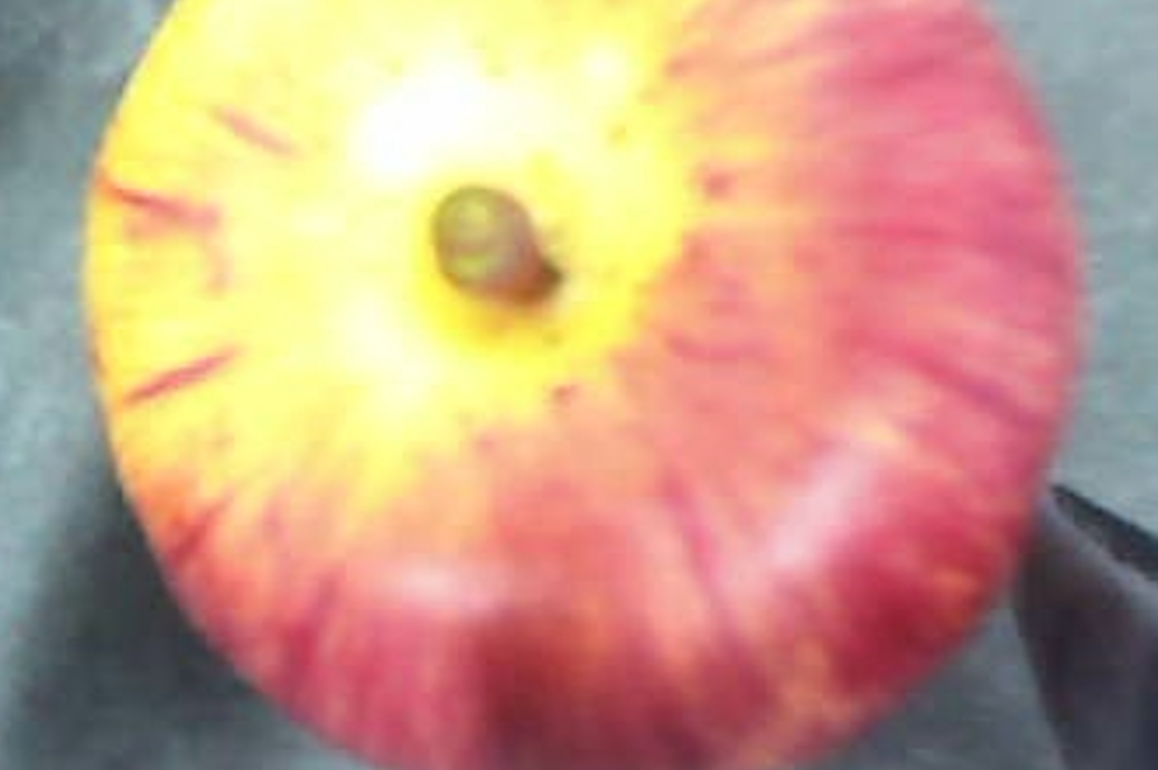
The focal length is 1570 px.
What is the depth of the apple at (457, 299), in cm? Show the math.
Actual size ≈ 6.5 cm
Endpoints: (85, 299), (1075, 299)
Size in pixels = 1075 − 85 = 990 px
Distance = focal length × actual size / size in pixels = 1570 × 6.5 / 990 = 10.3 cm
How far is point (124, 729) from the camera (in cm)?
15.2
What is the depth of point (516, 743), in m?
0.10
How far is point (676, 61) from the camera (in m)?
0.10
